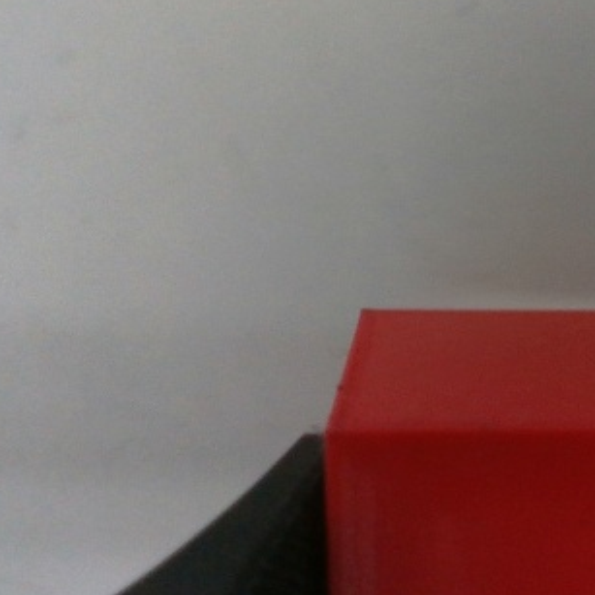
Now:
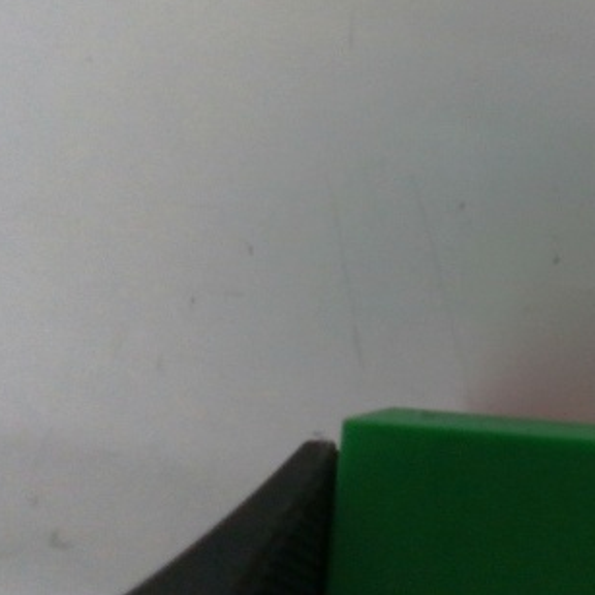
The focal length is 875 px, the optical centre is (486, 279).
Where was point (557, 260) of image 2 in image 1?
[490, 0]
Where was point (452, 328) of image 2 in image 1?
[368, 116]
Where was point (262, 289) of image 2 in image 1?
[116, 105]
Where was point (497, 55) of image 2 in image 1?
out of view
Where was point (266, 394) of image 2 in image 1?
[158, 234]
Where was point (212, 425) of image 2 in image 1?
[104, 280]
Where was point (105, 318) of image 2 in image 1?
out of view
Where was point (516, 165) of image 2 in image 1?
out of view
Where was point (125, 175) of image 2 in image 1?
out of view
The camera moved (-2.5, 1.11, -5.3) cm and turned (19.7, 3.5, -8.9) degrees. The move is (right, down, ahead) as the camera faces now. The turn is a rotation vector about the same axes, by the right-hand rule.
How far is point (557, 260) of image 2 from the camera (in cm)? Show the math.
Match in image 1: (490, 0)
Lens distortion: small
With the camera's turn undone = (490, 0) rotated by (-19.7, -3.5, 8.9) degrees = (456, 308)
Shift in x = 456 - 557 = -101 px
Pixels from centre = 456 - 486 = -30 px
Depth = (focal length * move right - pixels from centre * move ahead) / shift = (875 * (-2.5) - (-30) * (-5.3)) / (-101) = (-2187.5 - 159) / (-101) = -2346.5 / (-101) = 23.2 cm
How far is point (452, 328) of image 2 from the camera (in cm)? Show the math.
Match in image 1: (368, 116)
Lens distortion: small
With the camera's turn undone = (368, 116) rotated by (-19.7, -3.5, 8.9) degrees = (317, 398)
Shift in x = 317 - 452 = -135 px
Pixels from centre = 317 - 486 = -169 px
Depth = (focal length * move right - pixels from centre * move ahead) / shift = (875 * (-2.5) - (-169) * (-5.3)) / (-135) = (-2187.5 - 895.7) / (-135) = -3083.2 / (-135) = 22.8 cm
